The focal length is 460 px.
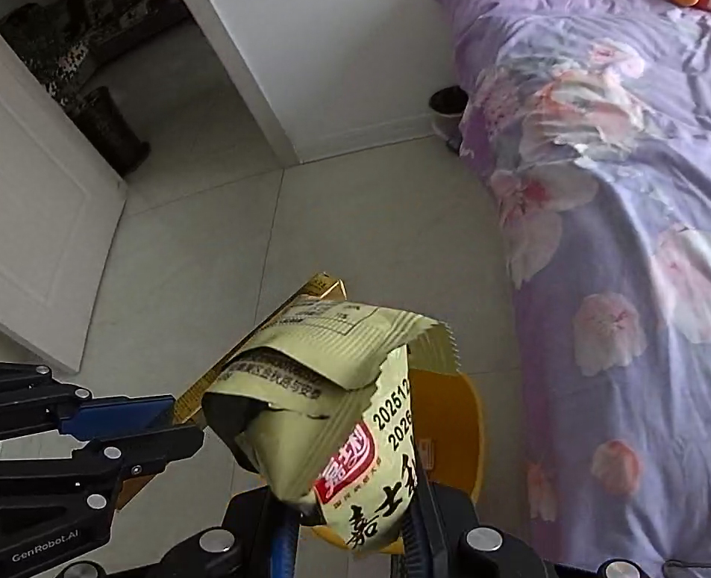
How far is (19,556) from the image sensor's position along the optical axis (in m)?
0.09

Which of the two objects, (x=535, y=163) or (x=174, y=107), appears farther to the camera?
(x=174, y=107)

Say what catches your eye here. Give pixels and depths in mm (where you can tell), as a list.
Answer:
- gold box (315,287)
- crumpled green snack bag (333,399): 77 mm

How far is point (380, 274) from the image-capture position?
3.629ft

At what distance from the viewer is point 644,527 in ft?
0.88

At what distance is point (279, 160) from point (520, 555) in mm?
1490

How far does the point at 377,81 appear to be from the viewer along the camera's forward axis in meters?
1.21

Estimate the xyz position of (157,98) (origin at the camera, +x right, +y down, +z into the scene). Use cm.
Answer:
(-116.9, -115.9, 239.5)

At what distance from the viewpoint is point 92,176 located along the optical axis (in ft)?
5.15

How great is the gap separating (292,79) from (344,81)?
0.14 meters

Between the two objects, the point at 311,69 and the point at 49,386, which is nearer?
the point at 49,386

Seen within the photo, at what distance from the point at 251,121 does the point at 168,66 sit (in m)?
1.58

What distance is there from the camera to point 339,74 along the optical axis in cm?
119.3

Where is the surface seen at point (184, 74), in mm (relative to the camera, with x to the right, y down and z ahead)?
(-1039, -1348, 2479)

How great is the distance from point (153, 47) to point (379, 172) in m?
3.26

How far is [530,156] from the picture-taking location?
538mm

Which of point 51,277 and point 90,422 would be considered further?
point 51,277

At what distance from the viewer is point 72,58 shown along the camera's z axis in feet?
11.18
